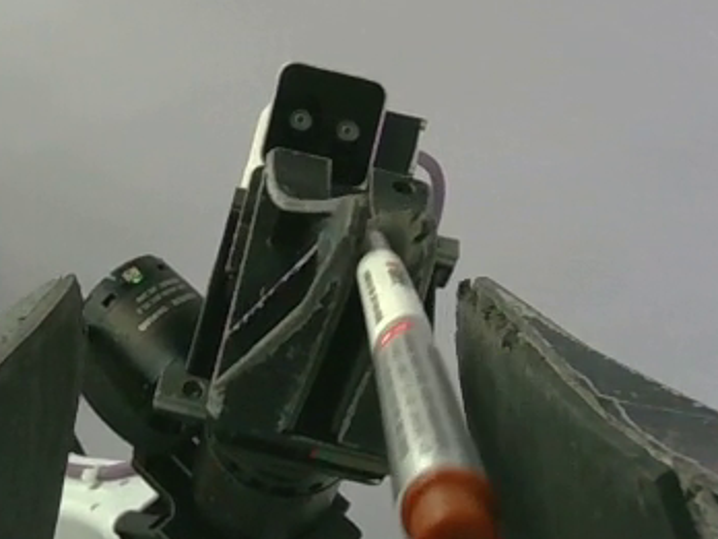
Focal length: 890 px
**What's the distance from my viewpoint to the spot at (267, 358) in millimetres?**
215

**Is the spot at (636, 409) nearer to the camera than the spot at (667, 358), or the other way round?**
spot at (636, 409)

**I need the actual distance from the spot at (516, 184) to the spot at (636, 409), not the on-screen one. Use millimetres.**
647

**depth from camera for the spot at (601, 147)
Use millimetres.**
718

